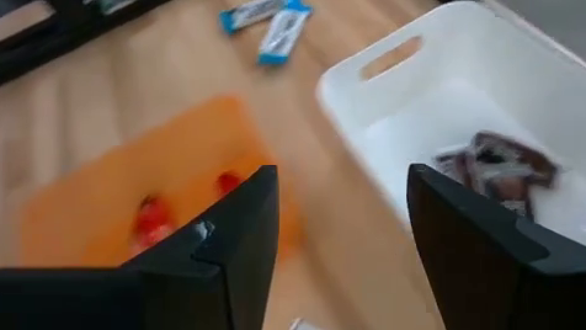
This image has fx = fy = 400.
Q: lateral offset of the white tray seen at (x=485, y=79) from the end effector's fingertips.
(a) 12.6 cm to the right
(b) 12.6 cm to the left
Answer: a
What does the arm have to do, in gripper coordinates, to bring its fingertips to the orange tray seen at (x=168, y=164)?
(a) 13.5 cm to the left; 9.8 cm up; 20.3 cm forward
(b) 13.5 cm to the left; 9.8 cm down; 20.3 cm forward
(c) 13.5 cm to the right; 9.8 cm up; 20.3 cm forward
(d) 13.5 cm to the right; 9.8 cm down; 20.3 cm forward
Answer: b
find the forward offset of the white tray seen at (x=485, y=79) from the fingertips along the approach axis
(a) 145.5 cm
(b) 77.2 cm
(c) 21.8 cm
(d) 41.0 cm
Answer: c
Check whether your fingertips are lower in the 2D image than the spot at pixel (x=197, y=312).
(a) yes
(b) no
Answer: b
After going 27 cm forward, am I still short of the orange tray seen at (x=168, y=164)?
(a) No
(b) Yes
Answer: a
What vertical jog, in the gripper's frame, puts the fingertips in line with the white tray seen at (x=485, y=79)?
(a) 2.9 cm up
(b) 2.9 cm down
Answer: b
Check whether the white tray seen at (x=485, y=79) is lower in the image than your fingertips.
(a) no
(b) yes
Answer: a
